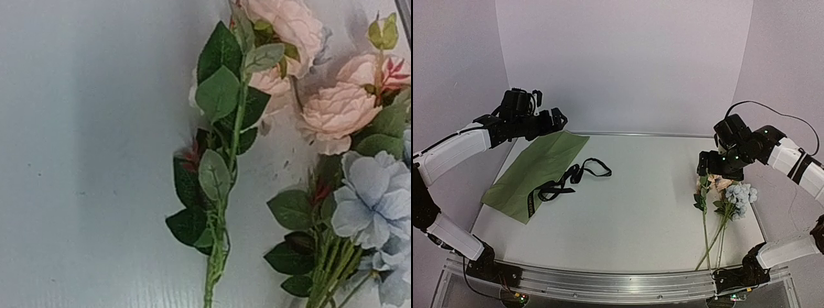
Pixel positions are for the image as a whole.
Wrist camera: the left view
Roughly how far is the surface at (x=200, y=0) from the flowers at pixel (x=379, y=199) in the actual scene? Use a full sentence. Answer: The surface at (x=200, y=0) and the flowers at pixel (x=379, y=199) are 22.9 cm apart.
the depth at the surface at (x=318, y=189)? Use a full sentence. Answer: In this image, the depth of the surface at (x=318, y=189) is roughly 30.4 cm.
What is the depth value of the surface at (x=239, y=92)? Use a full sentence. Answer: The distance from the camera to the surface at (x=239, y=92) is 26.2 cm.
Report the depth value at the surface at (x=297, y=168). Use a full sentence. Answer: Relative to the camera, the surface at (x=297, y=168) sits at a depth of 31.6 cm.
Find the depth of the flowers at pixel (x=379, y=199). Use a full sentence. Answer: Looking through the camera, the flowers at pixel (x=379, y=199) are about 23.3 cm away.
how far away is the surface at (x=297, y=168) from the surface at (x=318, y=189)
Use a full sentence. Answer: As the crow flies, the surface at (x=318, y=189) to the surface at (x=297, y=168) is 2.6 cm.
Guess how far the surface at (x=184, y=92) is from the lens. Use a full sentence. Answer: The depth at the surface at (x=184, y=92) is 31.8 cm.
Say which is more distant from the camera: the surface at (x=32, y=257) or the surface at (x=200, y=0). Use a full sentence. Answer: Between the surface at (x=200, y=0) and the surface at (x=32, y=257), the one that lies farther from the camera is the surface at (x=200, y=0).
